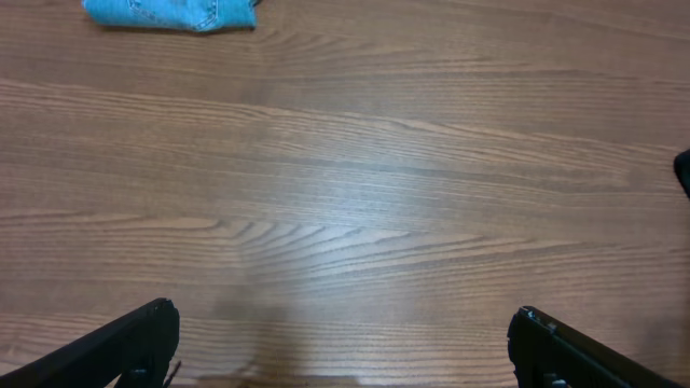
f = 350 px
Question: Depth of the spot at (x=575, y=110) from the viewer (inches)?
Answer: Depth: 21.8 in.

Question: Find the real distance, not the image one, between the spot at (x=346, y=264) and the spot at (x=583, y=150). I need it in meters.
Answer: About 0.413 m.

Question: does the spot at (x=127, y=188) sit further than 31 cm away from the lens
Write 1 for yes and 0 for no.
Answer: 1

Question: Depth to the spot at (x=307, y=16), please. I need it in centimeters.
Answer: I'd estimate 52.1 cm.

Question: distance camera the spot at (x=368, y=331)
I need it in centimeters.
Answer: It's about 44.6 cm away.

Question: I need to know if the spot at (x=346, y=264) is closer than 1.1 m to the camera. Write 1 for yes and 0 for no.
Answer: 1

